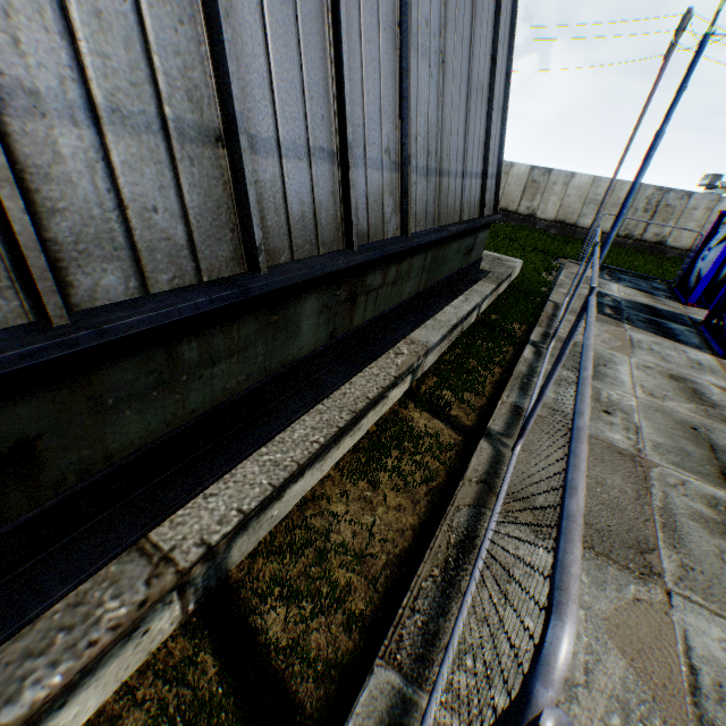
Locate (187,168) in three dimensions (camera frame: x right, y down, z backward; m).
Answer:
(-1.16, -1.29, -2.41)

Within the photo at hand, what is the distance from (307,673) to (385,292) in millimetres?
4427

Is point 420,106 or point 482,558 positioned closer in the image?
point 482,558

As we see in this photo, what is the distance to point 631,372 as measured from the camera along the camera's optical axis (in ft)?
23.8

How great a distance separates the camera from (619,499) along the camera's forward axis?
13.9 feet

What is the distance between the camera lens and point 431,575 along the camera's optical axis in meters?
3.12

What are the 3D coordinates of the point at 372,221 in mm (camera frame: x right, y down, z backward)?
(120, -1761, -4527)

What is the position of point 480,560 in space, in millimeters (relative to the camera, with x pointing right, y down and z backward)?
(1003, 1691, -3102)

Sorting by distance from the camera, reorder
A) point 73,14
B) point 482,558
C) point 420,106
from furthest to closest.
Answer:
point 420,106 > point 482,558 > point 73,14

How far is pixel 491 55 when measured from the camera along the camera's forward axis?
7355mm

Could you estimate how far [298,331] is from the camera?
3902 mm

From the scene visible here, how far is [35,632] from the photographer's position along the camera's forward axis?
201cm

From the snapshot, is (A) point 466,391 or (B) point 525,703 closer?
(B) point 525,703

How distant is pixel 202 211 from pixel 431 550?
3379 mm

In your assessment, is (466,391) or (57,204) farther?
(466,391)

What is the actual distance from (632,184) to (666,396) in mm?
11589

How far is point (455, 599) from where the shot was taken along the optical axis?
2.98 metres

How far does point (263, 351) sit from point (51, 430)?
67.6 inches

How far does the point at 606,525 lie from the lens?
387 cm

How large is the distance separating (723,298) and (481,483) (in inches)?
434

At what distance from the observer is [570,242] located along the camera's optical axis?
20109 mm

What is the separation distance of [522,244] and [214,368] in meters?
17.3

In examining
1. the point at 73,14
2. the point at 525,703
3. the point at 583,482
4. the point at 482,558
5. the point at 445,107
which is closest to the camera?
the point at 525,703
